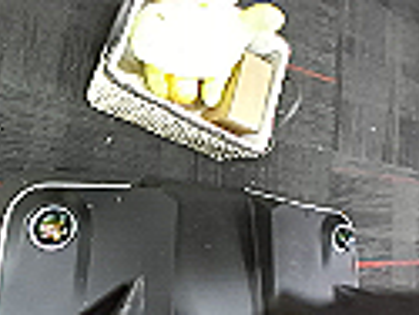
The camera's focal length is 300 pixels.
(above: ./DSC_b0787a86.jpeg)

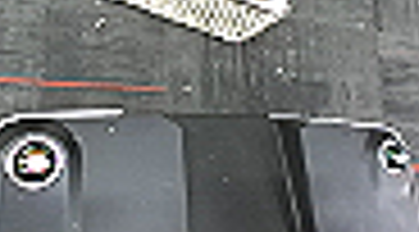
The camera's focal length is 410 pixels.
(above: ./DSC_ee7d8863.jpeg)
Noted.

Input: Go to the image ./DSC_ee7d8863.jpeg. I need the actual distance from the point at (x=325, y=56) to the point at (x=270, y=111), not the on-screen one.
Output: Around 23.3 centimeters.
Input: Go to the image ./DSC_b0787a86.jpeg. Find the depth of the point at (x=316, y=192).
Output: It's 102.5 centimeters away.
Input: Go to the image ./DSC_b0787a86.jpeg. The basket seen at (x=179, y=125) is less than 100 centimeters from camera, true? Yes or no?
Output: Yes.
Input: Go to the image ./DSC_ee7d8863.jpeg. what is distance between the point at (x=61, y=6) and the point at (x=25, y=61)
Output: Straight line: 12.3 centimeters.
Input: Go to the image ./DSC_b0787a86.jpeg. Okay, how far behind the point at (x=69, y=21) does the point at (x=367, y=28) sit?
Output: Something like 59.1 centimeters.
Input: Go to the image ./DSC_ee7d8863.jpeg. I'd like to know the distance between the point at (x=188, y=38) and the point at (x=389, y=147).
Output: 44.5 centimeters or so.
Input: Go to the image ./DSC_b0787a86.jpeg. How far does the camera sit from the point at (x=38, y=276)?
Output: Roughly 33.8 centimeters.
